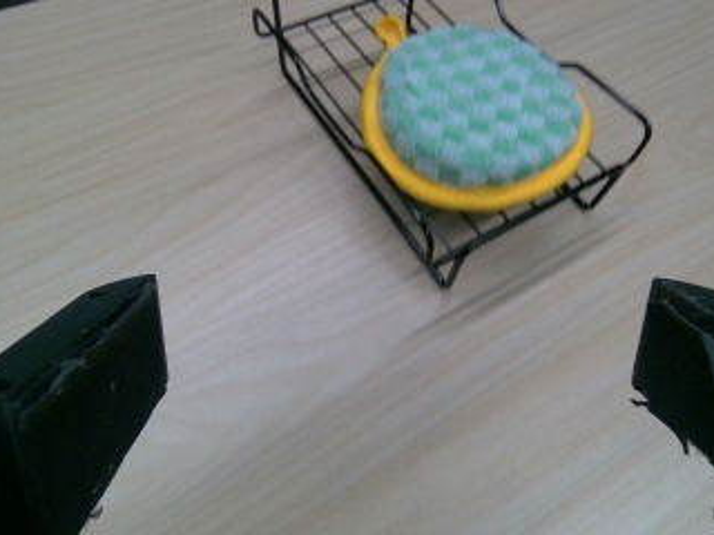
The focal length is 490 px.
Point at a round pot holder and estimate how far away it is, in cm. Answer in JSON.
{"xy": [478, 123], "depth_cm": 23.4}
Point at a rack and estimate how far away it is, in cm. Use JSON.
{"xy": [329, 47], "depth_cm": 35.3}
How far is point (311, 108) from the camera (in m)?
0.320
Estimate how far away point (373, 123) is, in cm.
25.1
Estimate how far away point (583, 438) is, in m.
0.229
